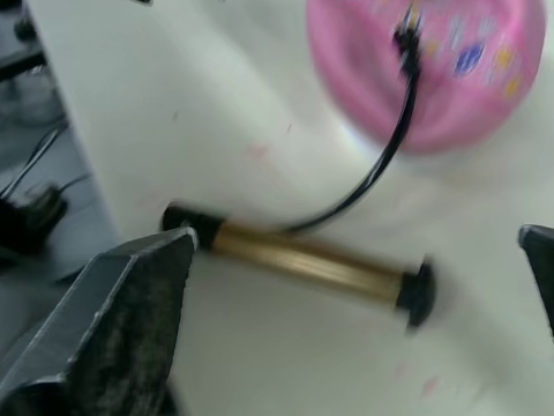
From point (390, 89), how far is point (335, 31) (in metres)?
0.061

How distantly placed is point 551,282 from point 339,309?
219mm

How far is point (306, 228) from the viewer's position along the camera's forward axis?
12.98 inches

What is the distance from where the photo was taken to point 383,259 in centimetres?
31.5

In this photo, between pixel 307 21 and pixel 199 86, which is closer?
pixel 307 21

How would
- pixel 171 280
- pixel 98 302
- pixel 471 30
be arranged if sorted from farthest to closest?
pixel 471 30 → pixel 171 280 → pixel 98 302

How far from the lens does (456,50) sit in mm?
284

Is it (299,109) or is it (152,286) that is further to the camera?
(299,109)

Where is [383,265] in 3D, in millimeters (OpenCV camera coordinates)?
(70, 37, 289)

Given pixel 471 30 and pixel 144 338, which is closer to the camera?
pixel 144 338

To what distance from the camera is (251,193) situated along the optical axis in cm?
36.1

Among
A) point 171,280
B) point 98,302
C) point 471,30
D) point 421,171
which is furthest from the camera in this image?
point 421,171

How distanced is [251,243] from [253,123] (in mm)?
147

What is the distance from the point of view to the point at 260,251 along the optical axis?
29.9 cm

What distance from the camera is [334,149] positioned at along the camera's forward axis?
38.1 centimetres

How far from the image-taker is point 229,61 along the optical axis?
0.467 meters

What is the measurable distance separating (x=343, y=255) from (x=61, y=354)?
0.246 metres

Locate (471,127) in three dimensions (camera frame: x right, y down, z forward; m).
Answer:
(0.126, -0.052, 0.282)

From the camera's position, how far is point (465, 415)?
0.252 meters

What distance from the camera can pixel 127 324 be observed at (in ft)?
0.224

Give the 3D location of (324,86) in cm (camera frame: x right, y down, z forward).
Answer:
(3.6, -9.1, 33.4)

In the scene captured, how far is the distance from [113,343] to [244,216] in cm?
28.5

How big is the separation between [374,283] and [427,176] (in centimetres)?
11.9
